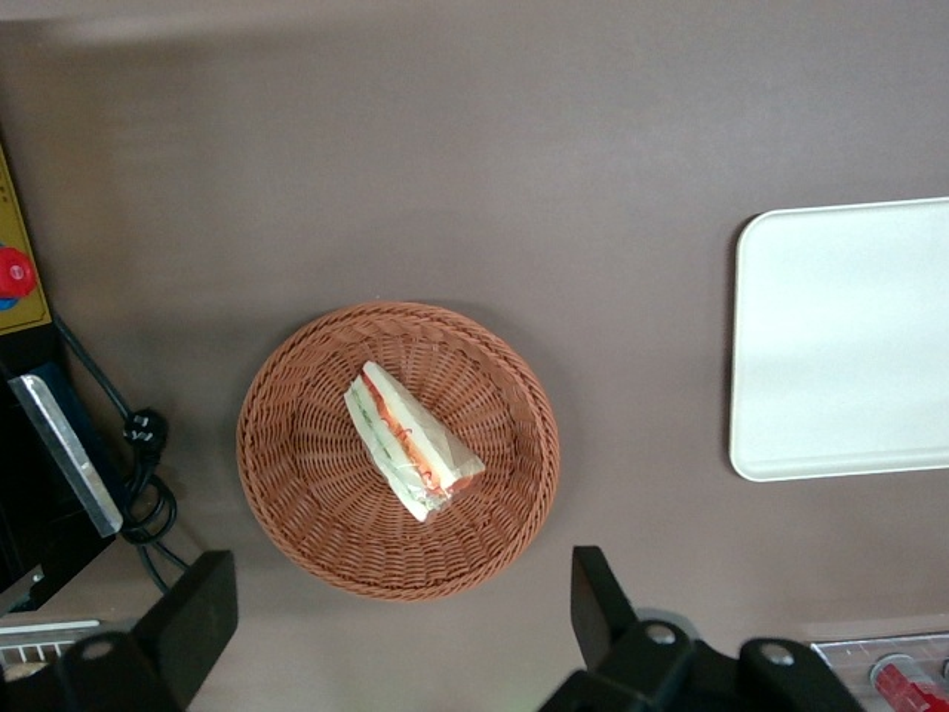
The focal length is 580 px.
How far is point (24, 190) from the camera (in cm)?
51.9
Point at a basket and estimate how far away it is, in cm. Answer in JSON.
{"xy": [297, 490], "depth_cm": 57.4}
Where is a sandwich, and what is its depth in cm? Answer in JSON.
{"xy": [408, 441], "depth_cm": 47.7}
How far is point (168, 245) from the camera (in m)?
0.53
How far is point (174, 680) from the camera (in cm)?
11.2
